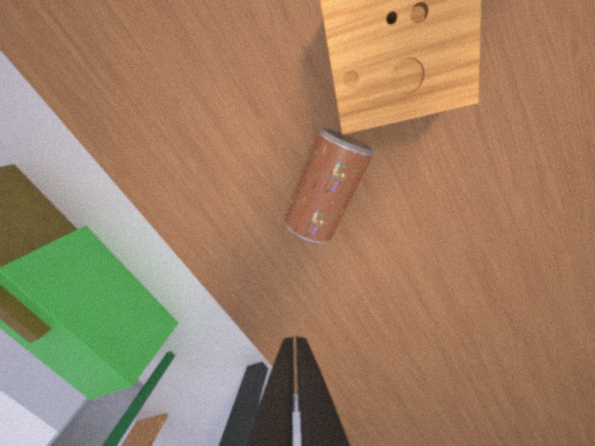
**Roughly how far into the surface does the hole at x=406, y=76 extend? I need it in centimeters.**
0.5

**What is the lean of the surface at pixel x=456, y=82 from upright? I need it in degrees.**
90

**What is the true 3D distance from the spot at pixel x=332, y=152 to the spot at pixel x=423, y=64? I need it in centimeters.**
10.4

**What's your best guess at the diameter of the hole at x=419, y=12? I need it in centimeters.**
1.3

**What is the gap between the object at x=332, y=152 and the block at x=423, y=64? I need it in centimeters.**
0.6

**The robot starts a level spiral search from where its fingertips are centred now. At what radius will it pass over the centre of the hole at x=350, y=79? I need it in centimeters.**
11.5

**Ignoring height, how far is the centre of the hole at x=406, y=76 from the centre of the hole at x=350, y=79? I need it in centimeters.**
4.7

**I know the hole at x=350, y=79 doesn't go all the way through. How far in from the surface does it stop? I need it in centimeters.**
0.4

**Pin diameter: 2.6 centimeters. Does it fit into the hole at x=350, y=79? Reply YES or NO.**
NO.

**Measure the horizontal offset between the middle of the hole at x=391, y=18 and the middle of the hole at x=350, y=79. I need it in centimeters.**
5.1

